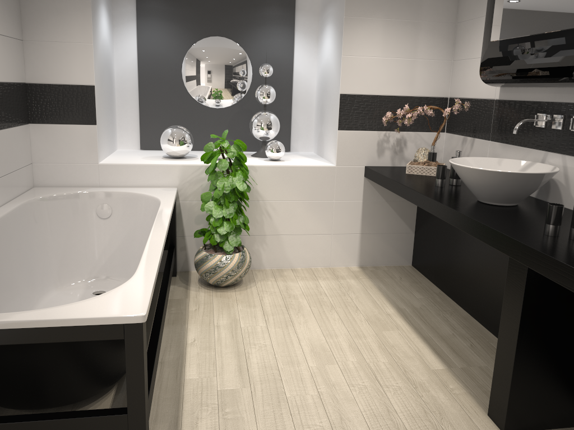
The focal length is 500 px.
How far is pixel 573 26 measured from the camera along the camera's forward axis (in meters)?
2.27

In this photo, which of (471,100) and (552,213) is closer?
(552,213)

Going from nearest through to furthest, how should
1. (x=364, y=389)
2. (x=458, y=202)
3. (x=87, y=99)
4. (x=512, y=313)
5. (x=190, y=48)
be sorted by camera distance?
(x=512, y=313) → (x=364, y=389) → (x=458, y=202) → (x=87, y=99) → (x=190, y=48)

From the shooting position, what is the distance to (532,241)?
2039 mm

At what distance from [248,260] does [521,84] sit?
2.10 m

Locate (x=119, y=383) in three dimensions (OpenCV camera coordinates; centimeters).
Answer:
(-81, 90, 241)

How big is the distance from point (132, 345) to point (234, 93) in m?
3.13

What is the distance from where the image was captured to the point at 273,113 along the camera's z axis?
4564 millimetres

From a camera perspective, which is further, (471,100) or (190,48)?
(190,48)

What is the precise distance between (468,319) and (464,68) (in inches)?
72.3

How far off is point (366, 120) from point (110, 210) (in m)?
2.03

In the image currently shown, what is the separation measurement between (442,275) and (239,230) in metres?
1.53

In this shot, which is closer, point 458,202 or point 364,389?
point 364,389

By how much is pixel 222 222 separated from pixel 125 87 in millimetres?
1708

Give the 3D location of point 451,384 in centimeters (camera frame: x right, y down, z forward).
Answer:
(83, 94, 249)

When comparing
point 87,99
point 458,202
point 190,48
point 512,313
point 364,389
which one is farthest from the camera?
point 190,48

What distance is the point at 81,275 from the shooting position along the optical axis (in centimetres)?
351

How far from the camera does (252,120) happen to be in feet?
13.8

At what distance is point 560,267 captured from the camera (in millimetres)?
1793

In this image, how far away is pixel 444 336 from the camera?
2996mm

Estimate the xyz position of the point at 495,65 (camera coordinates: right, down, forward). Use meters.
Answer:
(1.23, -0.79, 2.93)

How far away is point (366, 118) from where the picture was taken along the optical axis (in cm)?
387

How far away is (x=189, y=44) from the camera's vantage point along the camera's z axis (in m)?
4.32
